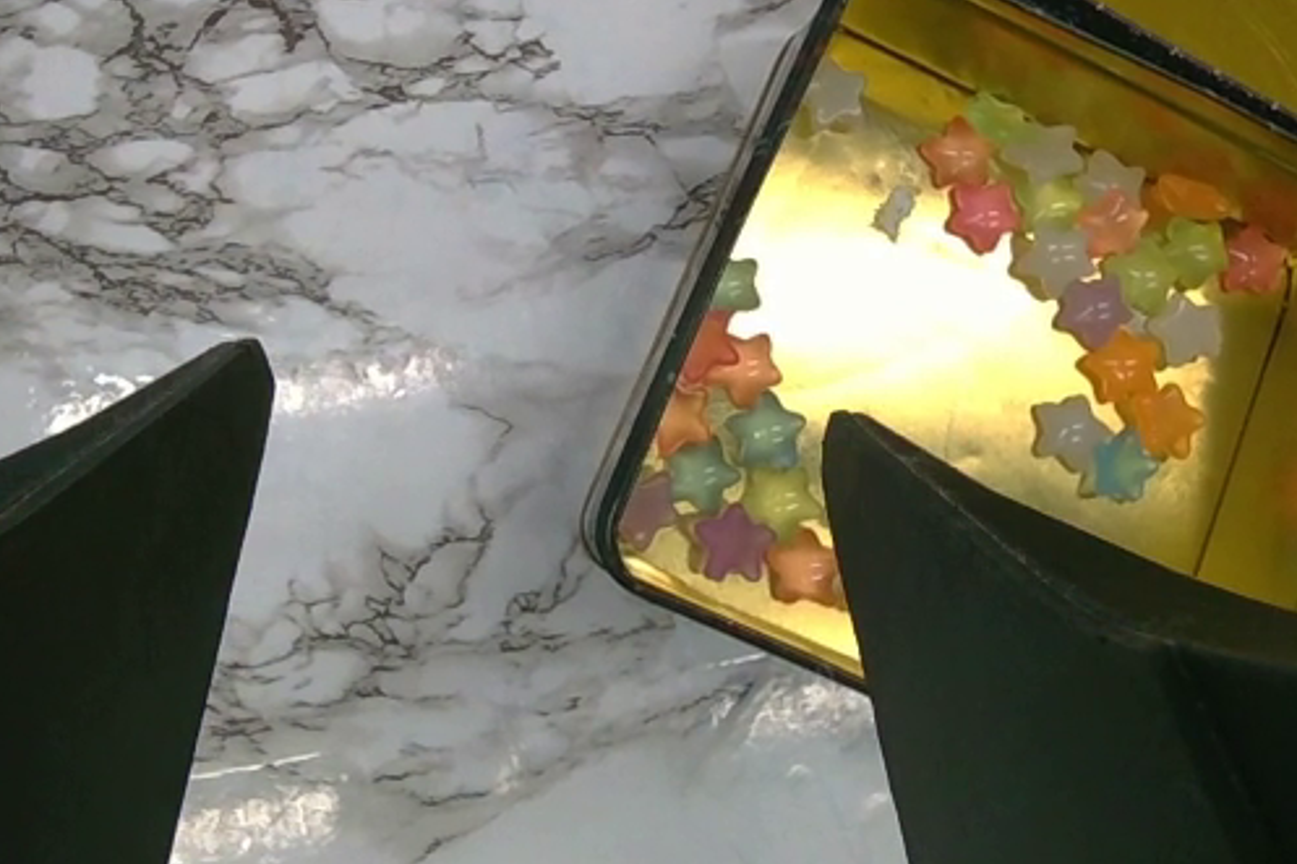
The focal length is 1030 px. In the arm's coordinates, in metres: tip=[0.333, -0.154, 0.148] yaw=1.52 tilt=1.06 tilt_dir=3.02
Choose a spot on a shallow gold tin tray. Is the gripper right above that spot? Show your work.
Shallow gold tin tray: pixel (912, 332)
Spot straight below the gripper: (496, 466)
Gap right in the image ≈ 0.116 m
Gap up in the image ≈ 0.038 m
Image right, in the arm's axes = (cos(yaw), sin(yaw)) = (cos(1.52), sin(1.52)) = (0.051, 0.999)
Image up, in the arm's axes = (-sin(yaw), cos(yaw)) = (-0.999, 0.051)
Move = gap right * image right + gap up * image up = 0.116 * (0.051, 0.999) + 0.038 * (-0.999, 0.051) = (-0.032, 0.118) m
Target = tip + move = (0.333, -0.154) + (-0.032, 0.118) = (0.301, -0.036) m
Distance to move = sqrt((-0.032)^2 + 0.118^2) = 0.122 m
Lined up (within 0.02 m)? 0.122 >= 0.02, so no
